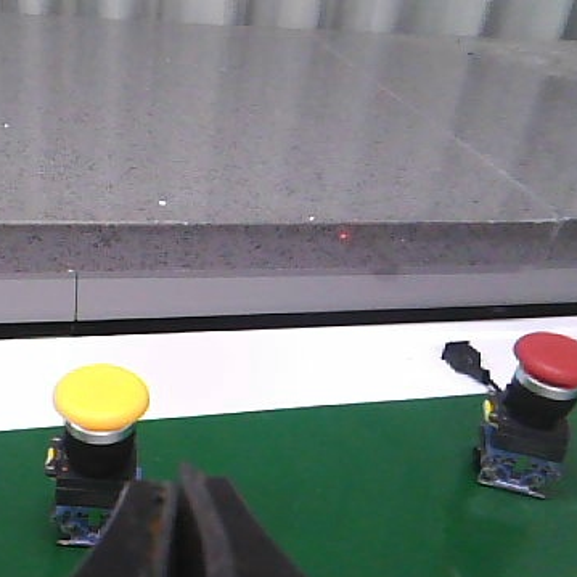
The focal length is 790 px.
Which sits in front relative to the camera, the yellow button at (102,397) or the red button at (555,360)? the yellow button
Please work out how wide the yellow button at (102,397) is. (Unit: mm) 37 millimetres
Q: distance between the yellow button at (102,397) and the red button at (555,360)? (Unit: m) 0.210 metres
